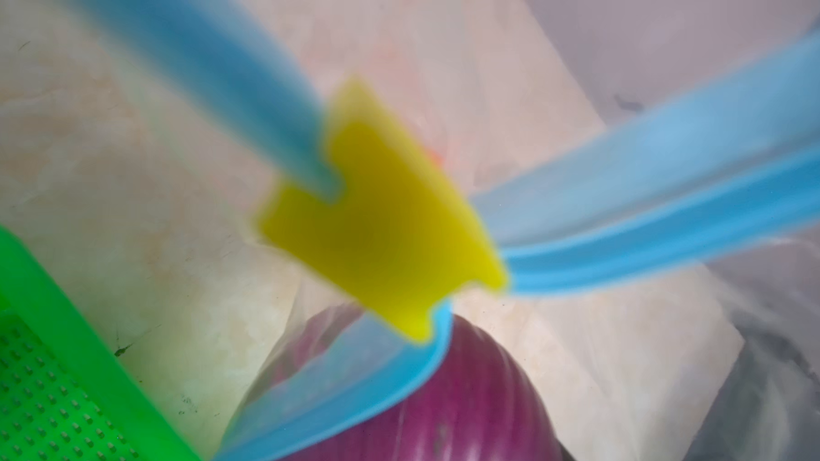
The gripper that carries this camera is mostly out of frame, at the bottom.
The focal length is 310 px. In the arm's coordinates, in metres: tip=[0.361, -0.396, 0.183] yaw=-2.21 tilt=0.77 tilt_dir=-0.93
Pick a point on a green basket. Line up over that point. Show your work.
Green basket: pixel (61, 437)
Spot straight below the gripper: (390, 436)
Error right in the image ~ -0.173 m
Error up in the image ~ -0.026 m
Image right, in the arm's axes = (cos(yaw), sin(yaw)) = (cos(-2.21), sin(-2.21)) = (-0.597, -0.803)
Image up, in the arm's axes = (-sin(yaw), cos(yaw)) = (0.803, -0.597)
Move = error right * image right + error up * image up = -0.173 * (-0.597, -0.803) + (-0.026) * (0.803, -0.597) = (0.082, 0.154) m
New position = tip + move = (0.361, -0.396) + (0.082, 0.154) = (0.443, -0.242) m
Distance to move = sqrt(0.082**2 + 0.154**2) = 0.174 m
Lined up before the move (within 0.02 m)? 0.174 >= 0.02, so no
